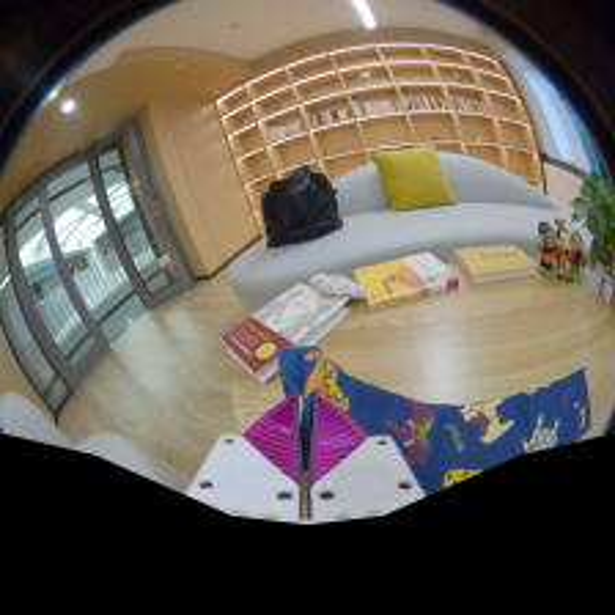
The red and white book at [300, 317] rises 0.041 m from the table.
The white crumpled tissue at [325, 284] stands 0.065 m high.
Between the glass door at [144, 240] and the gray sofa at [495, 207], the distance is 3.144 m.
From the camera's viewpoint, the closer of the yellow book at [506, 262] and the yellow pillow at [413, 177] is the yellow book.
